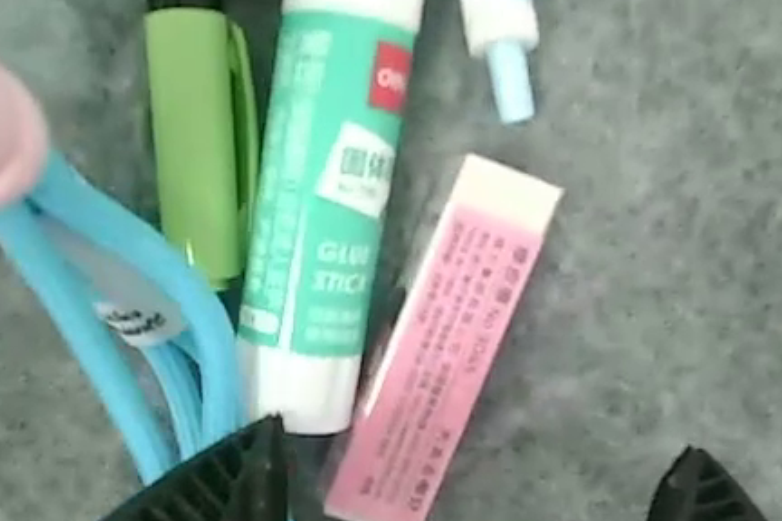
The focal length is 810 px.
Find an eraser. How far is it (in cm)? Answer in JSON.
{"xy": [444, 344], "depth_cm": 13.2}
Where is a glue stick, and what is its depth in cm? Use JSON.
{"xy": [335, 154], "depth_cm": 12.1}
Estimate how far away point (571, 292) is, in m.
0.14
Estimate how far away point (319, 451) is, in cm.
14.2
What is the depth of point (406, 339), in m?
0.13
